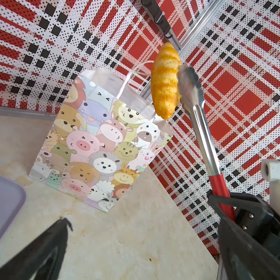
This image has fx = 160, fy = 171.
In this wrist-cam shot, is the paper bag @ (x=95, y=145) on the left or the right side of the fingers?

left

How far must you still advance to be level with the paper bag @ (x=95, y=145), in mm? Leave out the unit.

213

